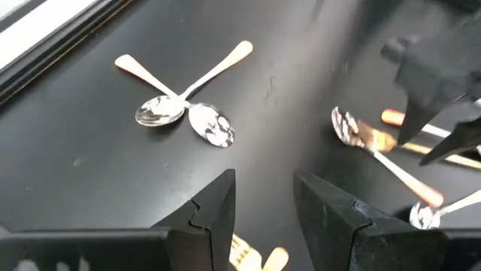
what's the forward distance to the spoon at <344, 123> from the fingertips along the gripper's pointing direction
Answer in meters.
approx. 0.212 meters
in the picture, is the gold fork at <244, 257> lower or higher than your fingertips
lower
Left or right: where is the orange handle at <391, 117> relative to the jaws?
right
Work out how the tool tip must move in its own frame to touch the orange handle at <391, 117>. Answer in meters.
right by 0.201 meters / down by 0.034 meters / forward by 0.237 meters
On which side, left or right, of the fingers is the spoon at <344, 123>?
right
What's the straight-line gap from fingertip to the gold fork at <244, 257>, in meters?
approx. 0.181 meters
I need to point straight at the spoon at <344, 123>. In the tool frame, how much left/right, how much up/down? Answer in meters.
right by 0.124 meters / down by 0.036 meters
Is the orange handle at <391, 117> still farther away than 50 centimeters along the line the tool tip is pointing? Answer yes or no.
no
